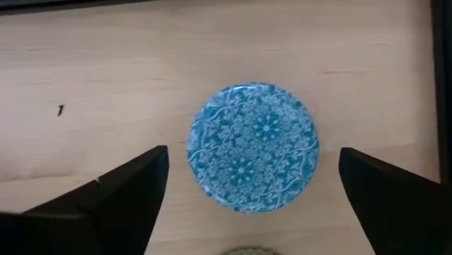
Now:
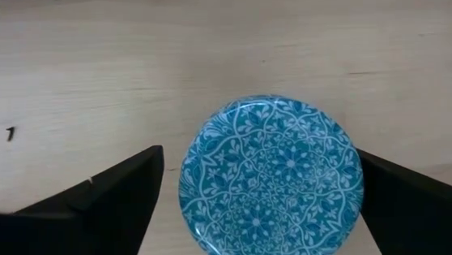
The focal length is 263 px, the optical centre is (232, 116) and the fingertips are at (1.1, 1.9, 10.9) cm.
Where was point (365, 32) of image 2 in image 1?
[334, 42]
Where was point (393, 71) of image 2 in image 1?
[355, 72]
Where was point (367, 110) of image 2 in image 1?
[335, 101]
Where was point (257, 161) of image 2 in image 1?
[242, 126]
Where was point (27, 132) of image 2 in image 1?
[72, 109]
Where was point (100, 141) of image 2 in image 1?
[128, 118]
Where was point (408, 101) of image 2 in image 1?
[366, 95]
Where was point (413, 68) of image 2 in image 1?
[370, 70]
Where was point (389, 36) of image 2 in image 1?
[352, 46]
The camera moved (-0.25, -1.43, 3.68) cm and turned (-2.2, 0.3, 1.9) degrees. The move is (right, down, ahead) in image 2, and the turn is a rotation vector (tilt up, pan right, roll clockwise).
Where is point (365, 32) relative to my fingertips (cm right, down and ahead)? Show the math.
In image 1: (334, 42)
Lens distortion: small
With the camera's turn undone = (334, 42) rotated by (2.2, -0.3, -1.9) degrees = (331, 28)
Disparity in x = 331 - 365 = -34 px
Pixels from centre = 331 - 232 = 99 px
Depth = (focal length · move right - pixels from centre · move ahead) / disparity = (263 · (-0.25) - 99 · 3.68) / (-34) = (-65.75 - 364.32) / (-34) = -430.07 / (-34) = 12.6 cm
Right of the camera = (x - centre x) · depth / focal length = (365 - 232) · 12.6 / 263 = 6.4 cm
Down from the camera = (y - centre y) · depth / focal length = (32 - 116) · 12.6 / 263 = -4.0 cm
From the fingertips = (right, down, depth) - fingertips = (6.4, -4.0, 12.6) - (1.1, 1.9, 10.9) = (5.3, -5.9, 1.7) cm
Between the fingers? no
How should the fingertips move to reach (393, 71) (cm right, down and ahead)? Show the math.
In image 1: (355, 72)
Lens distortion: small
With the camera's turn undone = (355, 72) rotated by (2.2, -0.3, -1.9) degrees = (353, 58)
Disparity in x = 353 - 393 = -40 px
Pixels from centre = 353 - 232 = 121 px
Depth = (focal length · move right - pixels from centre · move ahead) / disparity = (263 · (-0.25) - 121 · 3.68) / (-40) = (-65.75 - 445.28) / (-40) = -511.03 / (-40) = 12.8 cm
Right of the camera = (x - centre x) · depth / focal length = (393 - 232) · 12.8 / 263 = 7.8 cm
Down from the camera = (y - centre y) · depth / focal length = (71 - 116) · 12.8 / 263 = -2.2 cm
From the fingertips = (right, down, depth) - fingertips = (7.8, -2.2, 12.8) - (1.1, 1.9, 10.9) = (6.7, -4.1, 1.9) cm
Between the fingers? no
